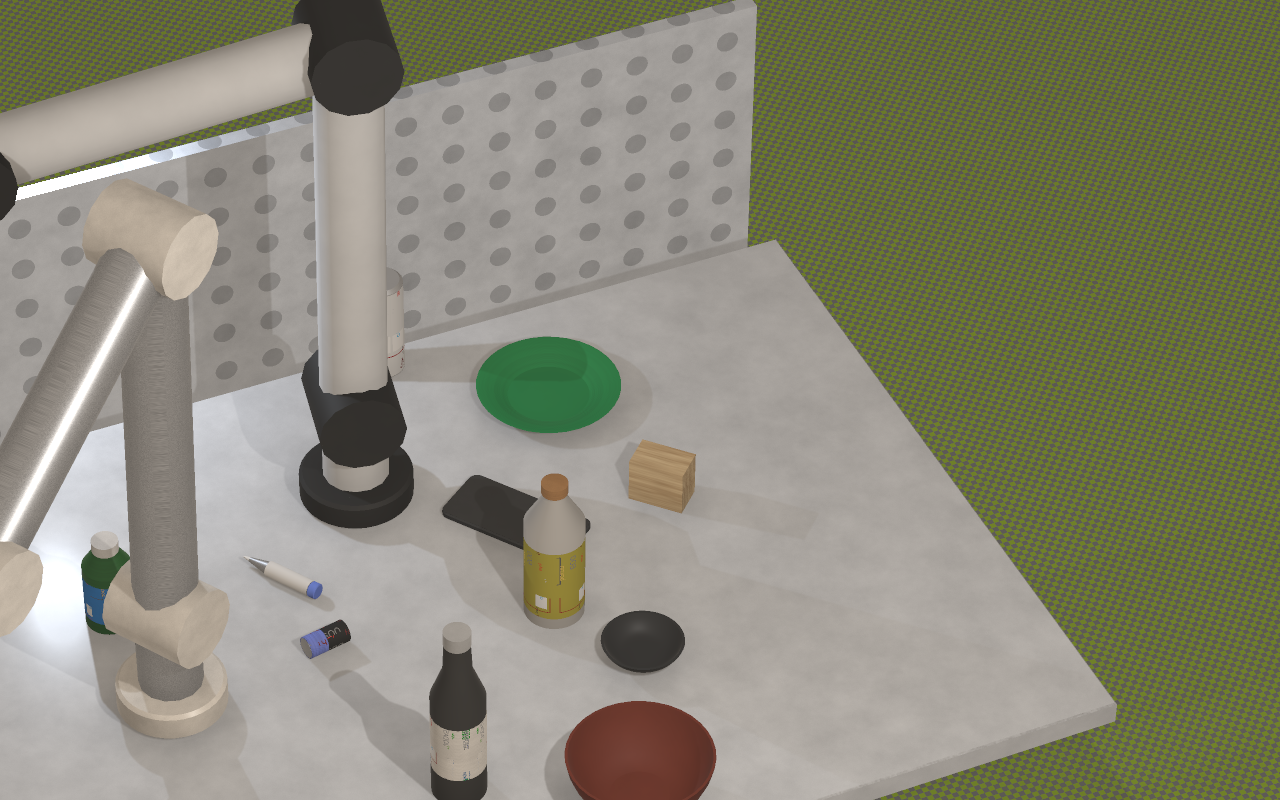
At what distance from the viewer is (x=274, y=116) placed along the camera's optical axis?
23.979 feet

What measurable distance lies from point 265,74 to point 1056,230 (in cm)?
247.5

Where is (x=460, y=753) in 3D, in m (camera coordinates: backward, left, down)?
(-4.921, 0.188, 0.371)

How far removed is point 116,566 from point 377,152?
0.545 m

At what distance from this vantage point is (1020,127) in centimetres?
731.7

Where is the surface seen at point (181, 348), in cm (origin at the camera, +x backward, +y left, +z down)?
(-473.6, 46.3, -5.2)

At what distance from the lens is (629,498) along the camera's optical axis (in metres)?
5.337

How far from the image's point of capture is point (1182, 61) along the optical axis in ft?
24.441

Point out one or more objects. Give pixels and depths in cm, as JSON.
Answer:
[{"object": "bottle", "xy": [458, 721], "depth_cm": 488.9}, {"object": "battery", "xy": [325, 639], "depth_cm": 512.8}]

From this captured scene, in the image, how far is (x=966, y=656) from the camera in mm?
5156

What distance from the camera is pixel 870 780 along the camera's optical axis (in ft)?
16.448

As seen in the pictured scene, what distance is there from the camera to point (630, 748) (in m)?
5.020

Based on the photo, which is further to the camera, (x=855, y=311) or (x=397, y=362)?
(x=855, y=311)

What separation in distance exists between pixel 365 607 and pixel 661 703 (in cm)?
39.1

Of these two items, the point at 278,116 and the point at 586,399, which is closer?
the point at 586,399

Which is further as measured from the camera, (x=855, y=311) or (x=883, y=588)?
(x=855, y=311)

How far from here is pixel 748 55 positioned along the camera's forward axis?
18.413 ft

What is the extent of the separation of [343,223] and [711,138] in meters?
0.772
